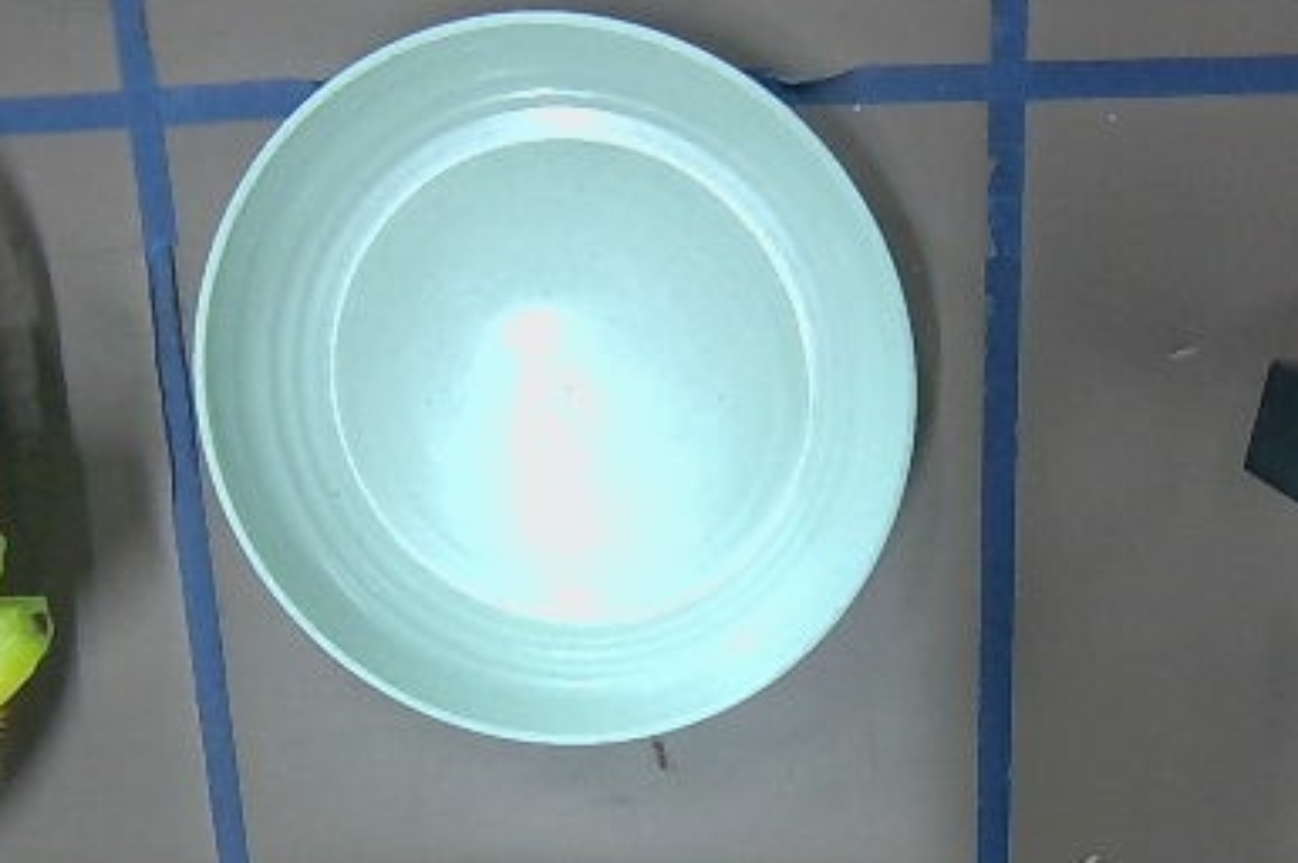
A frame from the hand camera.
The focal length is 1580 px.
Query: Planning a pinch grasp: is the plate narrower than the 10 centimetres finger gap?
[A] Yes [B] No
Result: [B] No
